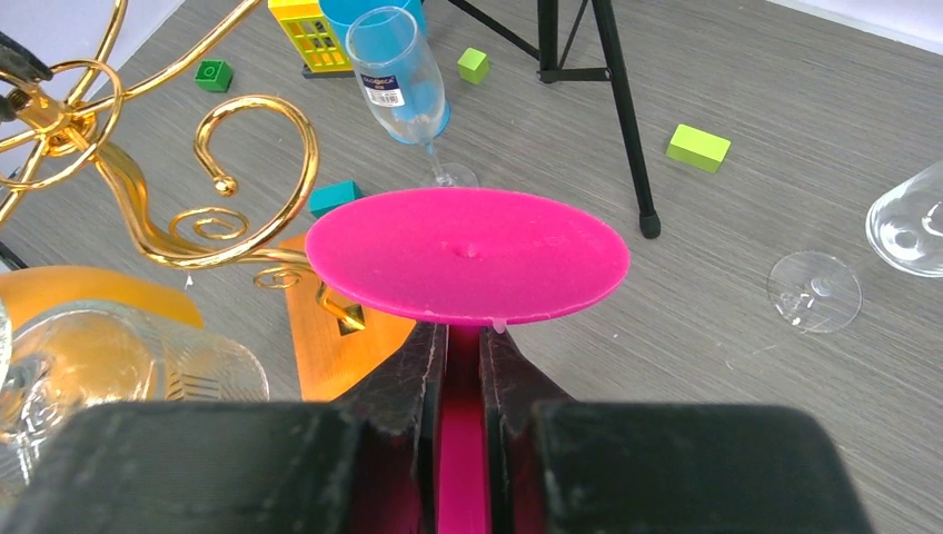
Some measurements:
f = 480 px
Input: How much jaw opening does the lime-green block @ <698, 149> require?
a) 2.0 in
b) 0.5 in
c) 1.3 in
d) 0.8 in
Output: c) 1.3 in
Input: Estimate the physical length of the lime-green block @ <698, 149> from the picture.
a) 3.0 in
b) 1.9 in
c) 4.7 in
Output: b) 1.9 in
